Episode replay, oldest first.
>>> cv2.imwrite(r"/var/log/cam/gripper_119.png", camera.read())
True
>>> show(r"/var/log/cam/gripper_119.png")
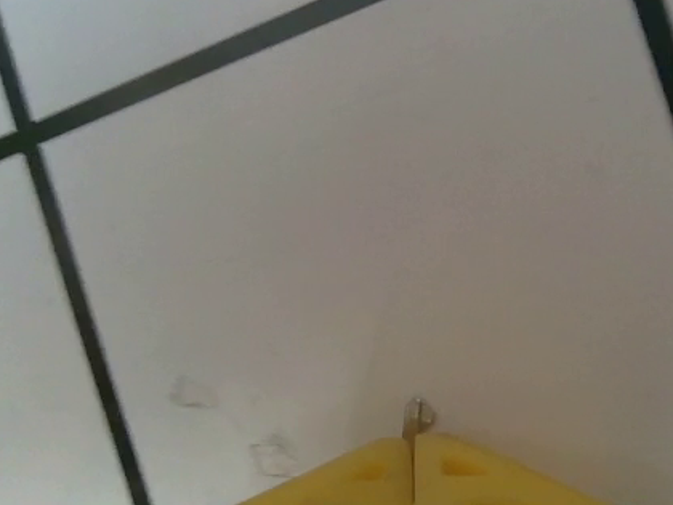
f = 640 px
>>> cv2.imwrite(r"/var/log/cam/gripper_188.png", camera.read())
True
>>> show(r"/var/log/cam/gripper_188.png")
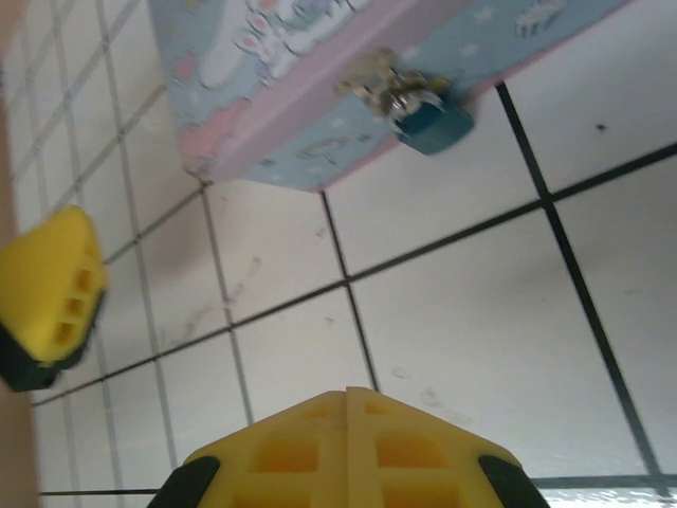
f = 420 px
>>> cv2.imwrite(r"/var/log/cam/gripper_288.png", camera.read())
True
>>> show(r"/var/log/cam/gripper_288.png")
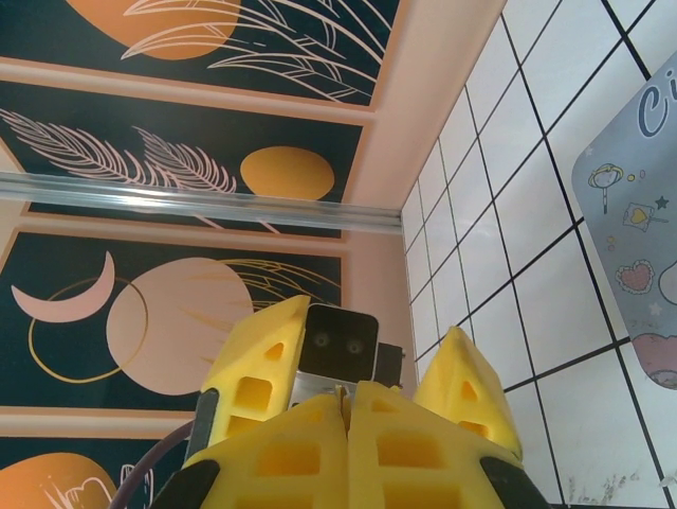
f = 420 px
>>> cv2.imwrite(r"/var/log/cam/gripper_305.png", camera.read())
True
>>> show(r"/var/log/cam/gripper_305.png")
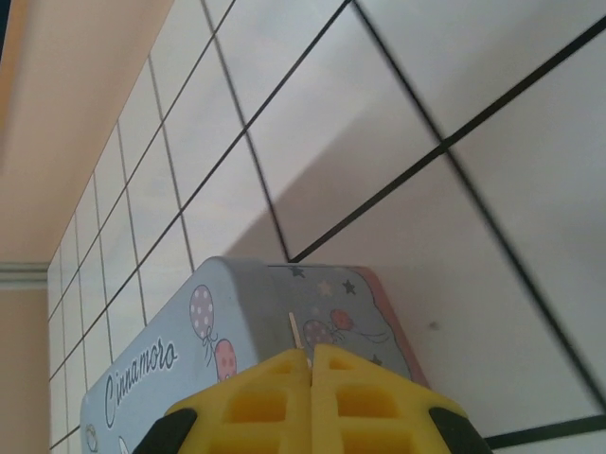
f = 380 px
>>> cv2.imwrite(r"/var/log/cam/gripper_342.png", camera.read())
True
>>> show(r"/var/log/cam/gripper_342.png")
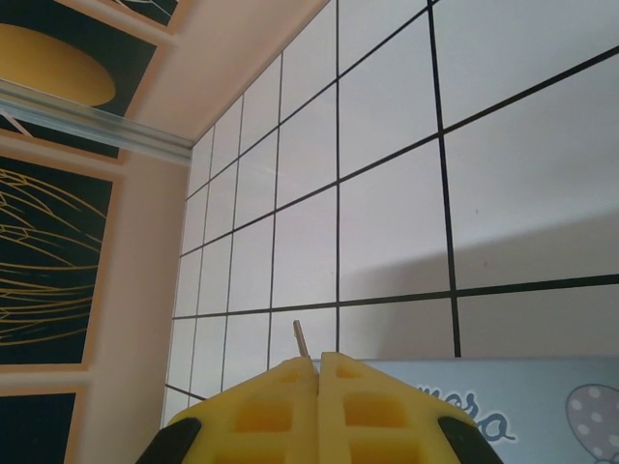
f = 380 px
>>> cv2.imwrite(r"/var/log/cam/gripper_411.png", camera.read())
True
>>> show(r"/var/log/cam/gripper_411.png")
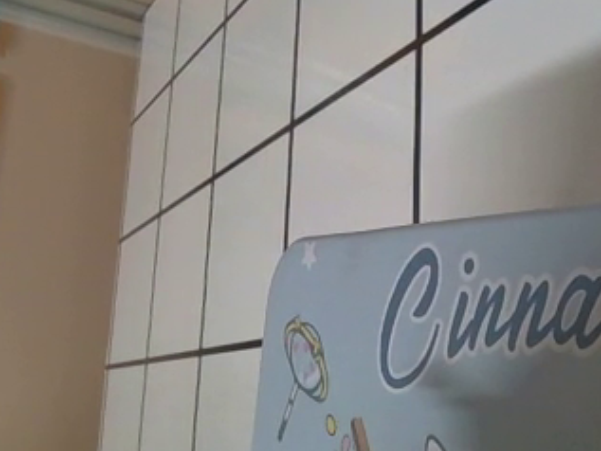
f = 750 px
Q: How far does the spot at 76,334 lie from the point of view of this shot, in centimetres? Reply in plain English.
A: About 65.7 centimeters.
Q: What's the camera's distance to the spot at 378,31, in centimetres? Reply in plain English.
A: Approximately 29.6 centimeters.
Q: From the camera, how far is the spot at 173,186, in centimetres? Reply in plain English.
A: That's 50.9 centimeters.
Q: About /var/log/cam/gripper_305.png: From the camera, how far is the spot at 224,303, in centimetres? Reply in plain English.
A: It's 11.1 centimeters away.
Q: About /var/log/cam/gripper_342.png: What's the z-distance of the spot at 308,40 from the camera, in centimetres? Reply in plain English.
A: The spot at 308,40 sits about 40.1 centimeters away.
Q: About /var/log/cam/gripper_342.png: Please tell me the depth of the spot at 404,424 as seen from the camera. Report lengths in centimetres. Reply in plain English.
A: The spot at 404,424 sits about 6.4 centimeters away.
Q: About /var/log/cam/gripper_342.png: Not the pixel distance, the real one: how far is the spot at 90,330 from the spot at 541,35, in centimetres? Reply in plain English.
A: Somewhere around 67.1 centimeters.
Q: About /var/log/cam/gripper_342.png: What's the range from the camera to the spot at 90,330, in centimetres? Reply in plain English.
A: I'd estimate 60.4 centimeters.
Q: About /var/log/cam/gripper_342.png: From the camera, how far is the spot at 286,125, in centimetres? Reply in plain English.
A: I'd say 40.7 centimeters.
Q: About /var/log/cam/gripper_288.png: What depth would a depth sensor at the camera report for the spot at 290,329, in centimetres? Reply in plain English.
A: 12.4 centimeters, roughly.
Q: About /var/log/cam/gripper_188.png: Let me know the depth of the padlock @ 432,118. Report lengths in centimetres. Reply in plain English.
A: Roughly 15.7 centimeters.
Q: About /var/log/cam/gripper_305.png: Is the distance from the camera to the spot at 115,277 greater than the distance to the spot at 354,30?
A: yes
